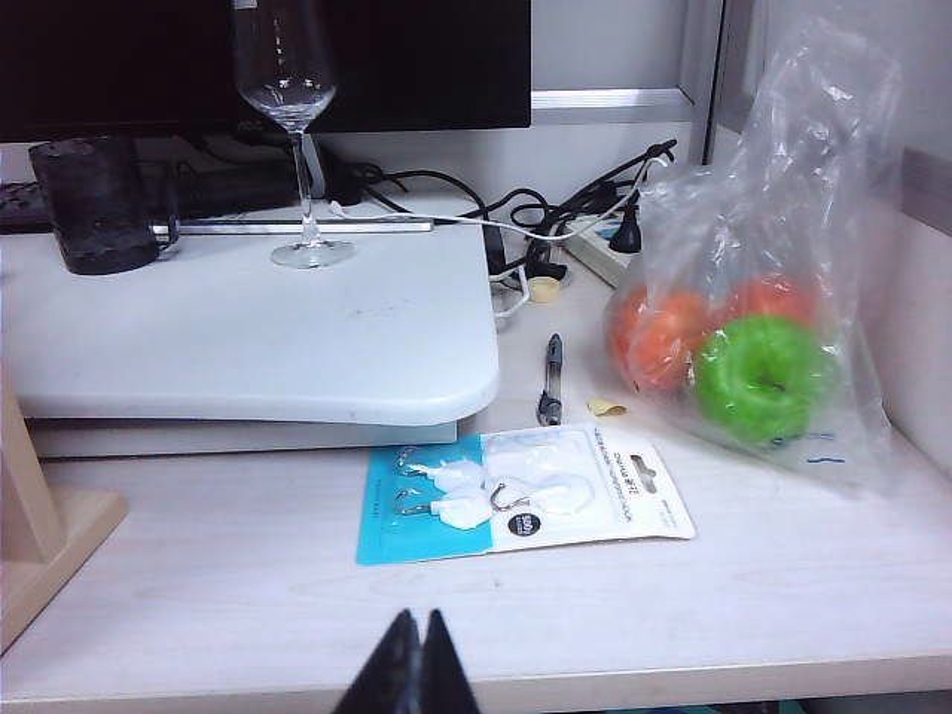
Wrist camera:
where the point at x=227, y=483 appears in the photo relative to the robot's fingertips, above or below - above
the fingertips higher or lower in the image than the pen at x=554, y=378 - lower
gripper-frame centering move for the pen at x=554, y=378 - 5.3 centimeters to the right, 19.6 centimeters down
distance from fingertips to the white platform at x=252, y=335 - 39.9 centimeters
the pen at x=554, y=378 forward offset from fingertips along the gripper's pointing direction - 35.9 centimeters
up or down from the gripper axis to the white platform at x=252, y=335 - down
